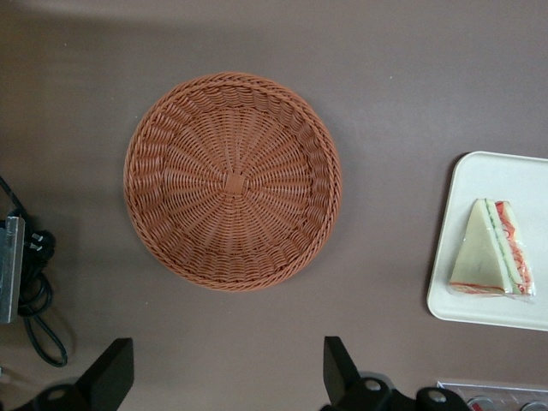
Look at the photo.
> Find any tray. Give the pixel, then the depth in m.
(479, 305), 0.528 m
